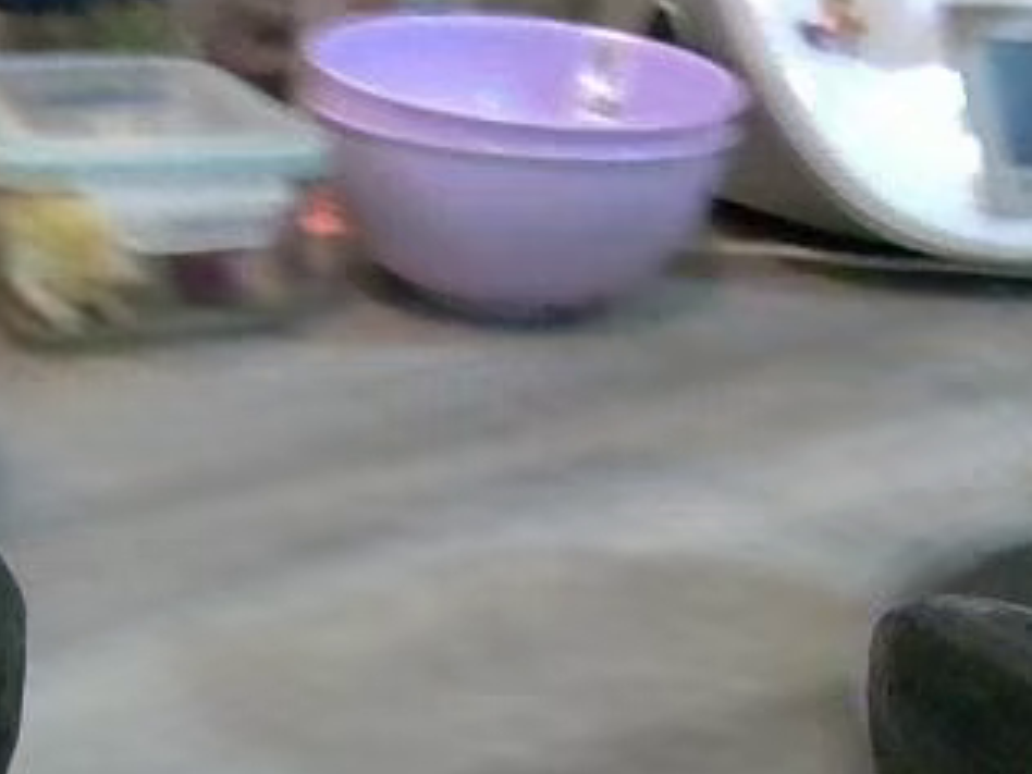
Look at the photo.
- How wide is the lilac bowl where the fingers would close on it? A rough figure will do.
- 12 centimeters wide.
- What's the range from the camera to the lilac bowl? A rough figure will do.
- Close to 38 centimeters.
